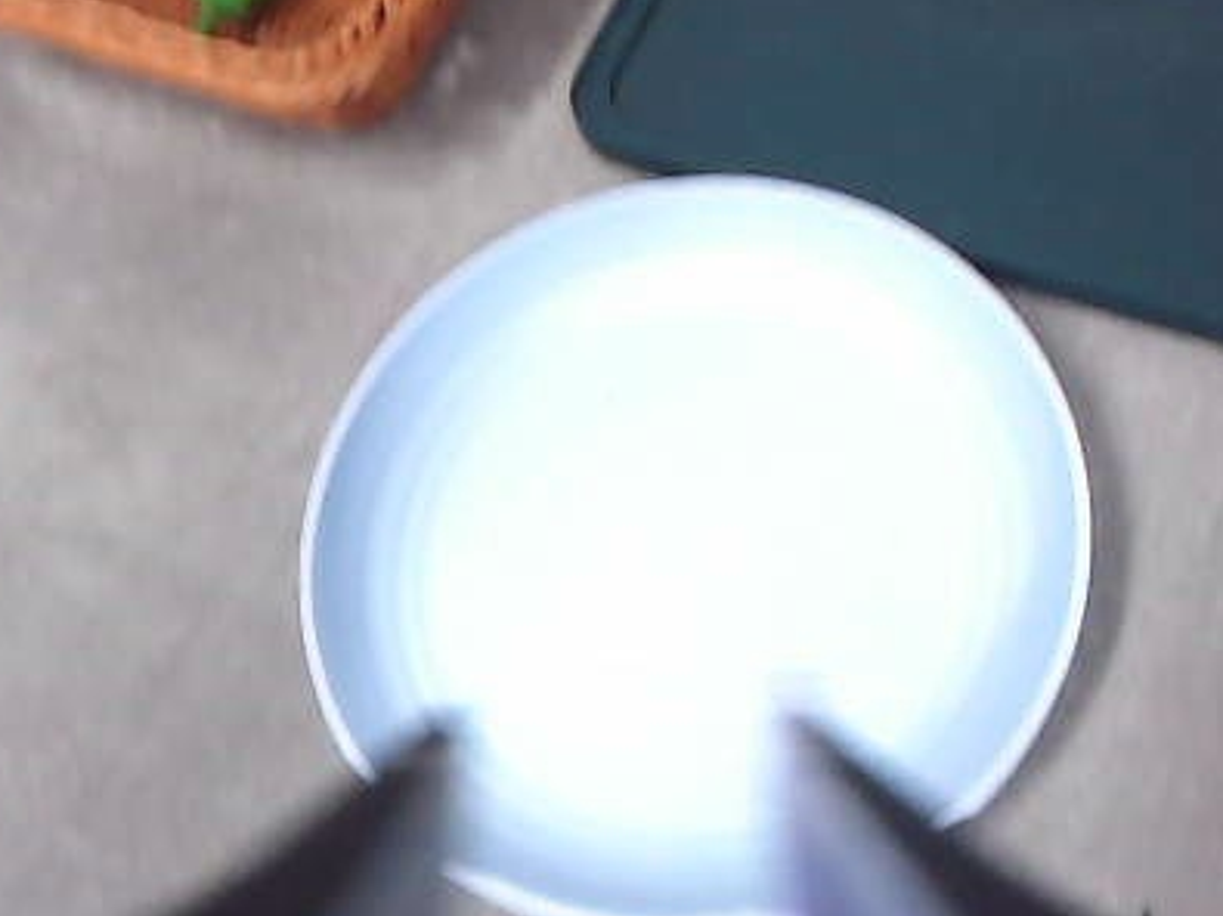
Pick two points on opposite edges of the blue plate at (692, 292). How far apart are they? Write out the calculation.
Real size ≈ 20.2 cm
Edge pixels: (348, 759), (1038, 343)
Size in pixels = √((1038 − 348)² + (759 − 343)²) = 806 px
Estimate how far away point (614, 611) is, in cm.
36.7
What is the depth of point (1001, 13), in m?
0.41
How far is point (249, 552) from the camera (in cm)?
39.6
